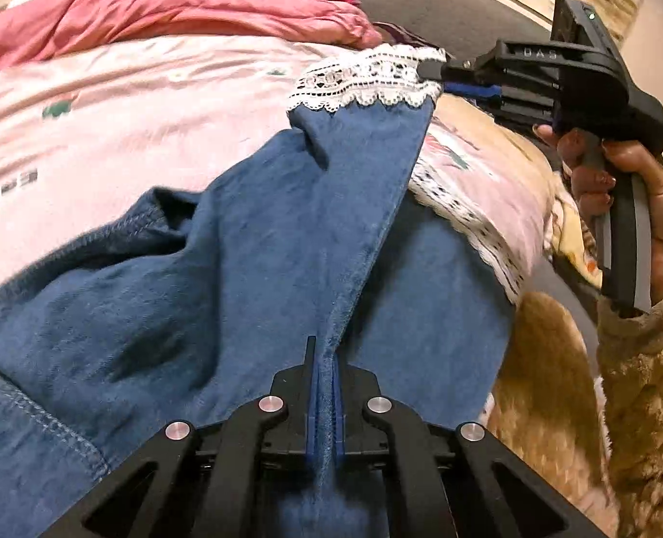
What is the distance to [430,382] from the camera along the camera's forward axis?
148mm

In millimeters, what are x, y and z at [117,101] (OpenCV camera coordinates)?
(-225, -182, 218)

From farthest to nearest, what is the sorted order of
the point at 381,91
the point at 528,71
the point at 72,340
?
1. the point at 381,91
2. the point at 528,71
3. the point at 72,340

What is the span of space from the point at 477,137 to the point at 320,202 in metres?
0.552

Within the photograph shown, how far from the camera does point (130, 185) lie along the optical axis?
0.166m

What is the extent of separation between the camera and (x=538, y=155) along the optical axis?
84.5 centimetres

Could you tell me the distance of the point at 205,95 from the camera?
0.274m

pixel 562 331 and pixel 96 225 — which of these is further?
pixel 562 331

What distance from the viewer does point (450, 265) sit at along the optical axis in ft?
0.680

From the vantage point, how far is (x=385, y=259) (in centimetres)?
18.4

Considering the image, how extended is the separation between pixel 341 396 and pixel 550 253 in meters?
0.942

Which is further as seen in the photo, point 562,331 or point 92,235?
point 562,331

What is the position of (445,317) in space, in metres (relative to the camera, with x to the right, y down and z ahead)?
(0.072, 0.030, 0.176)

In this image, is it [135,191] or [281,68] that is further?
[281,68]

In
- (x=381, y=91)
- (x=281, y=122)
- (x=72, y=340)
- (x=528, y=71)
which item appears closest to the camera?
(x=72, y=340)

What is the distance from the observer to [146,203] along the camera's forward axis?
11.5 centimetres

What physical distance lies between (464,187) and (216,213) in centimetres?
27.2

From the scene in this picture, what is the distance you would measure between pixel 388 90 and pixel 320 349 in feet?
0.628

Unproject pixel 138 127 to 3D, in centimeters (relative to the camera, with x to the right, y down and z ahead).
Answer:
(-17.2, -13.0, 20.5)

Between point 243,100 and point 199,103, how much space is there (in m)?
0.053

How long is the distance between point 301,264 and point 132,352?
0.084 m

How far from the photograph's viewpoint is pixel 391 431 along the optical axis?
6.2 centimetres

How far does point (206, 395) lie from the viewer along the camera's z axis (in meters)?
0.098
